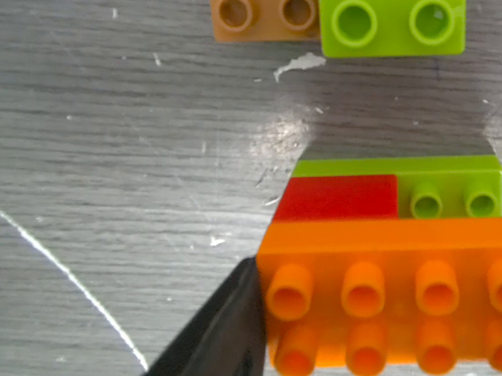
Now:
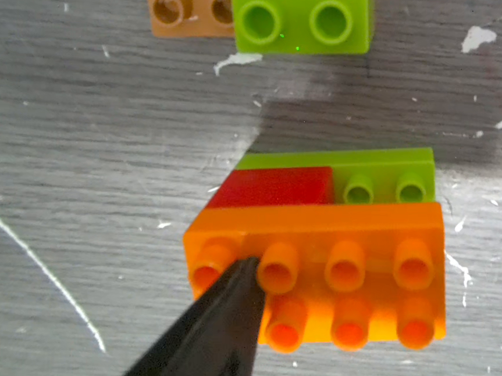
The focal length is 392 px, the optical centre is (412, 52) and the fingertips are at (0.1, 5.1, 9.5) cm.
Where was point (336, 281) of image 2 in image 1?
[428, 305]
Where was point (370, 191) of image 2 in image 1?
[439, 202]
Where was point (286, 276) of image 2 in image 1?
[373, 299]
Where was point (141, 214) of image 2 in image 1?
[192, 231]
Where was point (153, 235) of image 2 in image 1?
[205, 253]
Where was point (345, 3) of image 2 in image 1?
[447, 0]
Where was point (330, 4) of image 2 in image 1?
[431, 1]
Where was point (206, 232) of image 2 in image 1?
[277, 250]
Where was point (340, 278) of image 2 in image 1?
[432, 301]
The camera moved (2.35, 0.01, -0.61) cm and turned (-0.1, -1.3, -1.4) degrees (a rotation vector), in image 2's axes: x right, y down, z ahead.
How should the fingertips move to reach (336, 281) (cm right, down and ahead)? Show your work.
Match in image 1: (428, 305)
Lens distortion: small
Without the rotation = (428, 305) rotated by (0.1, 1.3, 1.4) degrees = (431, 305)
Parallax in x = 431 − 336 = 95 px
Pixels from centre = 431 − 412 = 19 px
Depth = (focal length × move right − pixels from centre × move ahead) ÷ parallax = (392 × 2.35 − 19 × (-0.61)) ÷ 95 = (921.2 − (-11.59)) ÷ 95 = 932.79 ÷ 95 = 9.8 cm
Right of the camera ≈ -1.9 cm
Down from the camera ≈ 5.4 cm
Offset = (right, down, depth) − fingertips = (-1.9, 5.4, 9.8) − (0.1, 5.1, 9.5) = (-2.0, 0.3, 0.3) cm
Between the fingers? yes
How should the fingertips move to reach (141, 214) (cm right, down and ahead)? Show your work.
Match in image 1: (192, 231)
Lens distortion: small
Without the rotation = (192, 231) rotated by (0.1, 1.3, 1.4) degrees = (199, 223)
Parallax in x = 199 − 141 = 58 px
Pixels from centre = 199 − 412 = -213 px
Depth = (focal length × move right − pixels from centre × move ahead) ÷ parallax = (392 × 2.35 − (-213) × (-0.61)) ÷ 58 = (921.2 − 129.93) ÷ 58 = 791.27 ÷ 58 = 13.6 cm
Right of the camera ≈ -9.4 cm
Down from the camera ≈ 5.2 cm
Offset = (right, down, depth) − fingertips = (-9.4, 5.2, 13.6) − (0.1, 5.1, 9.5) = (-9.5, 0.1, 4.1) cm
Between the fingers? no
